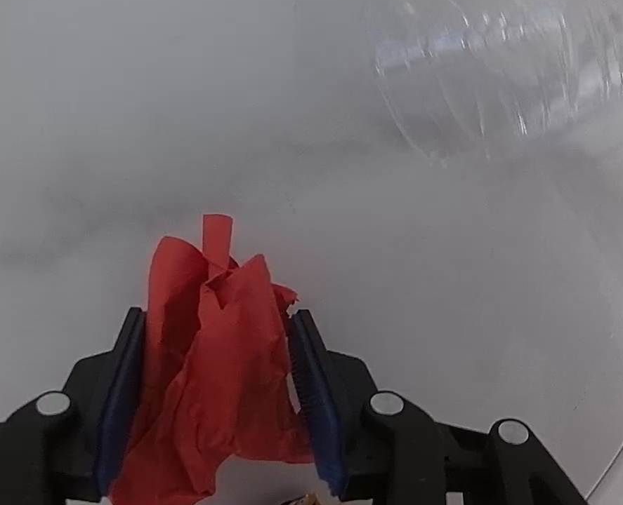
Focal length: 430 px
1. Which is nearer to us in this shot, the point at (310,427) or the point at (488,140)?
point at (310,427)
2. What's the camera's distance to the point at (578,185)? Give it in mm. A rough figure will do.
166
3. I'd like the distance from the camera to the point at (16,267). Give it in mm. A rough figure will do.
127
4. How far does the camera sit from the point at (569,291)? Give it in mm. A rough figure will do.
155
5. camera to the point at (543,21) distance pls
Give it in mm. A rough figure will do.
185
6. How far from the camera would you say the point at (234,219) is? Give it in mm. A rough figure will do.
142
